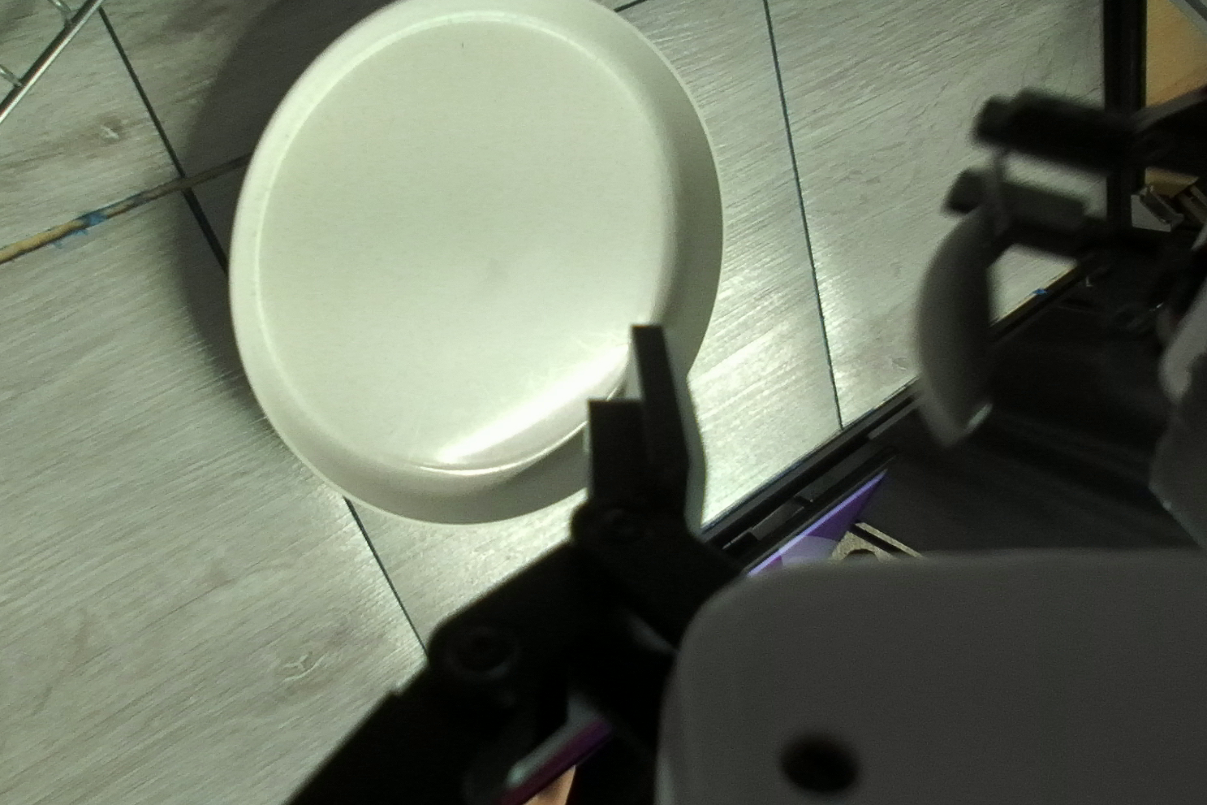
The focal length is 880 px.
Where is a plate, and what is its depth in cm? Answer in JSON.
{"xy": [480, 215], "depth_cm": 41.2}
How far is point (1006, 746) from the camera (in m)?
0.065
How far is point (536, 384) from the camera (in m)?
0.454
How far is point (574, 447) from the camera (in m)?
0.471
